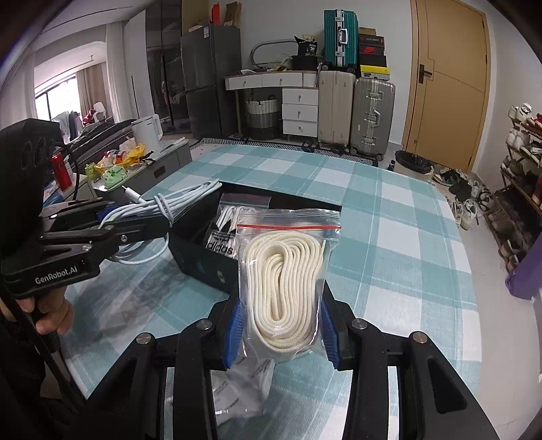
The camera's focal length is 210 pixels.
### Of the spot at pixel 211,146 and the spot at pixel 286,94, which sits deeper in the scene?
spot at pixel 211,146

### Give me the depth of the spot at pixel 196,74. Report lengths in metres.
1.67

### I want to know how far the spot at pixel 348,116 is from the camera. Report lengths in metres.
1.50

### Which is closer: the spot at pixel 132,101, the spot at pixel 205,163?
spot at pixel 205,163

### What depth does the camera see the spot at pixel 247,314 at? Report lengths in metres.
0.10

